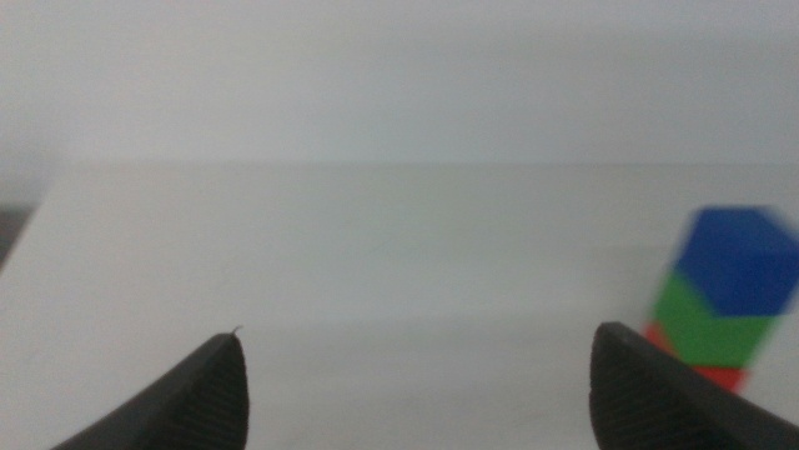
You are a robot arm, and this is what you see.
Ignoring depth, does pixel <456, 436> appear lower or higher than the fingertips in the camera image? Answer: lower
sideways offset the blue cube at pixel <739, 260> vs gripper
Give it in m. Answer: right 0.191 m
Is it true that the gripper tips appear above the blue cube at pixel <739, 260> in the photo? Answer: no
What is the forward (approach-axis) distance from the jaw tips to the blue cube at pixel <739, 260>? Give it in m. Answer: 0.193 m
